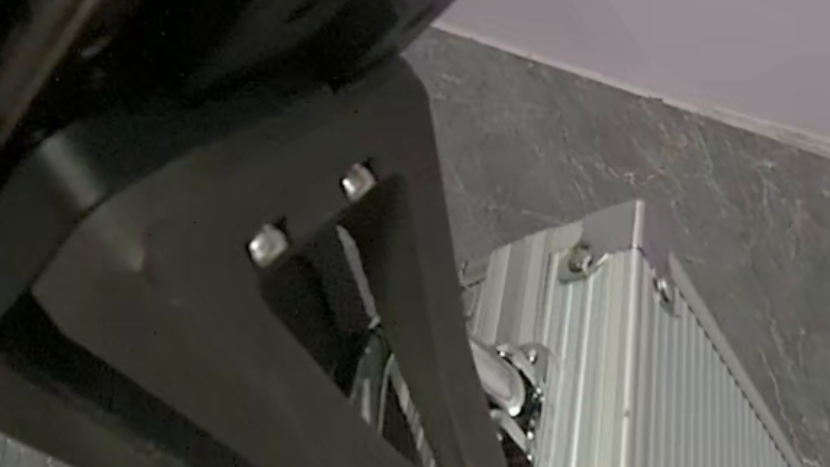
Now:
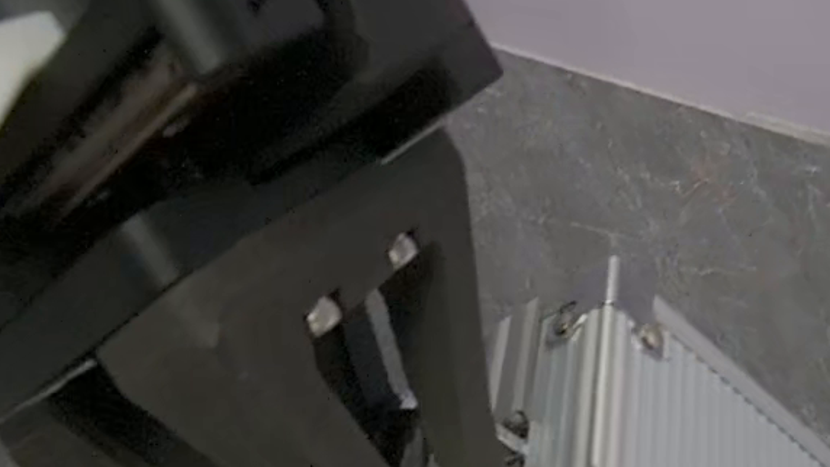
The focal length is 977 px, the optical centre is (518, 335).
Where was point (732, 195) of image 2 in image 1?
[686, 187]
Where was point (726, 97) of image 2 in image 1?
[690, 91]
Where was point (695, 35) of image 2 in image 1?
[660, 28]
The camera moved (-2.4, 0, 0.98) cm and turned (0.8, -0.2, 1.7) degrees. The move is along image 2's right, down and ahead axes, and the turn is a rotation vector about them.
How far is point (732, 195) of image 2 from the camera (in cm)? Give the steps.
Same point in image 1: (686, 187)
Lens distortion: small, but non-square pixels can throw off triangulation
Depth by eye ≈ 53.4 cm
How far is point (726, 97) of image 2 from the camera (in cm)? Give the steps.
Same point in image 1: (690, 91)
Lens distortion: small, but non-square pixels can throw off triangulation
Depth by eye ≈ 62.5 cm
